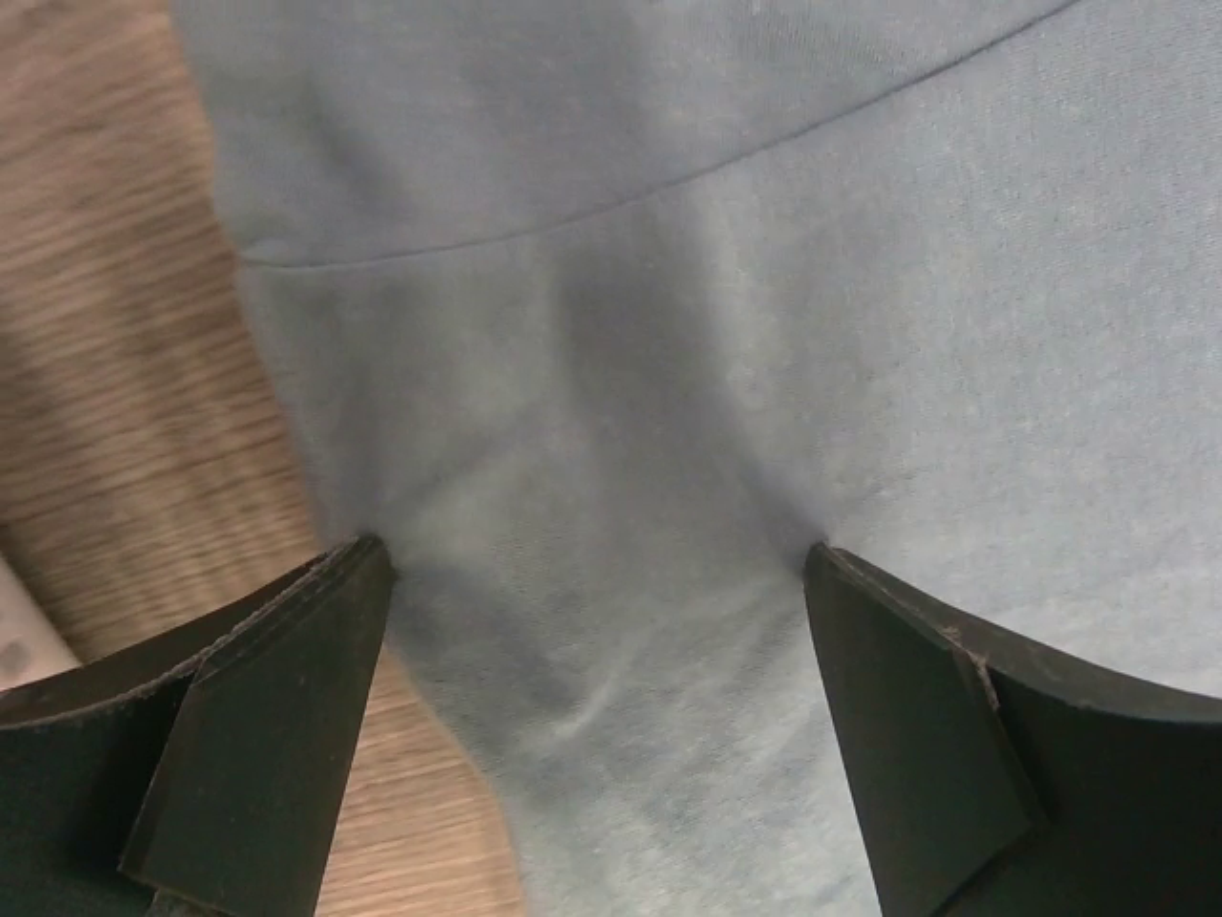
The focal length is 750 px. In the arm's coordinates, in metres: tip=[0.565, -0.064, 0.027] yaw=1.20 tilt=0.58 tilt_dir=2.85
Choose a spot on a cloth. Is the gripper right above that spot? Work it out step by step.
Cloth: pixel (764, 287)
Spot straight below the gripper: (597, 541)
Error right in the image ≈ 0.031 m
Error up in the image ≈ 0.052 m
Image right, in the arm's axes = (cos(yaw), sin(yaw)) = (cos(1.20), sin(1.20)) = (0.362, 0.932)
Image up, in the arm's axes = (-sin(yaw), cos(yaw)) = (-0.932, 0.362)
Move = error right × image right + error up × image up = 0.031 × (0.362, 0.932) + 0.052 × (-0.932, 0.362) = (-0.037, 0.048) m
New position = tip + move = (0.565, -0.064) + (-0.037, 0.048) = (0.528, -0.016) m
Distance to move = √((-0.037)² + 0.048²) = 0.061 m
Lined up (within 0.02 m)? 0.061 ≥ 0.02, so no
